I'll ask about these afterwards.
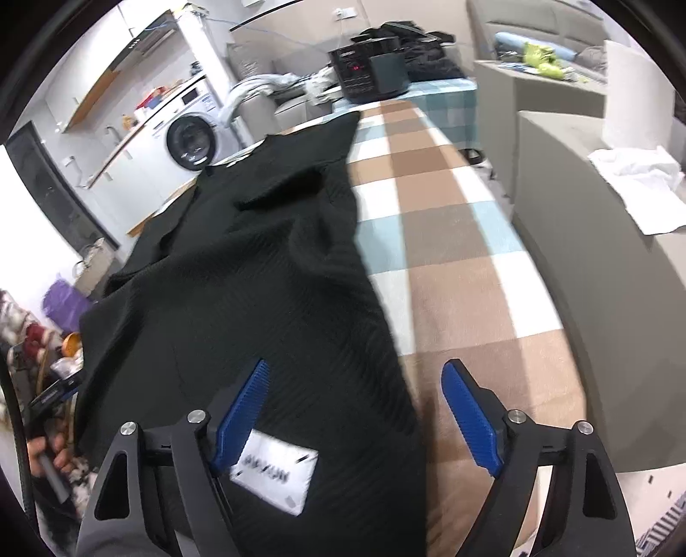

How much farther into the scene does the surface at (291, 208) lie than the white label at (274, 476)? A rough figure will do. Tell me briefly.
5 in, approximately.
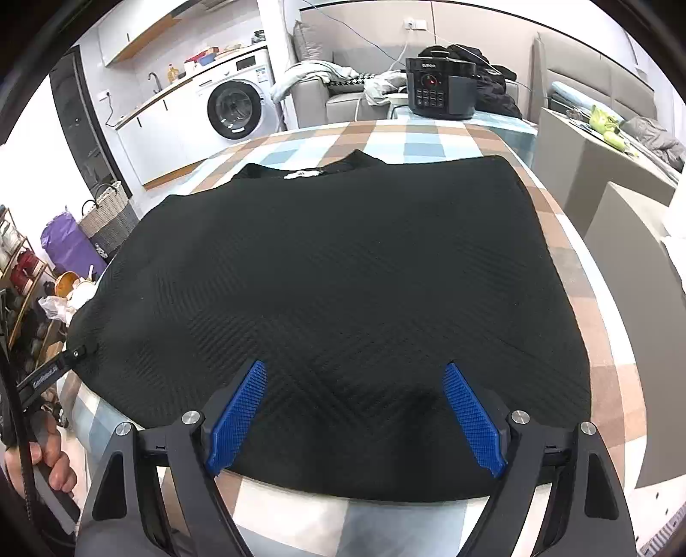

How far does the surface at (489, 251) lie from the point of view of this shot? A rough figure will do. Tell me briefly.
Looks like 7 in.
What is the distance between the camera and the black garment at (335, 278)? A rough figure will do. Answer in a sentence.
I'd estimate 7 in.
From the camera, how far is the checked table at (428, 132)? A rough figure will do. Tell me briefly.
Depth: 17 in.
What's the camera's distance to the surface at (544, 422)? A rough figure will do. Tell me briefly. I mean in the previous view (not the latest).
Depth: 4 in.
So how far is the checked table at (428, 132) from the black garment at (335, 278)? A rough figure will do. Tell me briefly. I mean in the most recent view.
16 in or so.
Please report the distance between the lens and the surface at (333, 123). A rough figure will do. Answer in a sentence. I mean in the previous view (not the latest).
It's roughly 14 in from the lens.
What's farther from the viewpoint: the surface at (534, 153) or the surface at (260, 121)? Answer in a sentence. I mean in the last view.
The surface at (260, 121) is deeper.
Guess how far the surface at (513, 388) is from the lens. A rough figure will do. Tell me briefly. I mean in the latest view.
5 in.
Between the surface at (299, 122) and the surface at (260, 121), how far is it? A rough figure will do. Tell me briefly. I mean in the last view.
Looks like 14 in.
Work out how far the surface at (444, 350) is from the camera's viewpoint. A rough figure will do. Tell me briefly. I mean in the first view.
Around 5 in.
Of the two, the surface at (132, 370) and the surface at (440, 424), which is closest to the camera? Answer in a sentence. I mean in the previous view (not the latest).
That's the surface at (440, 424).
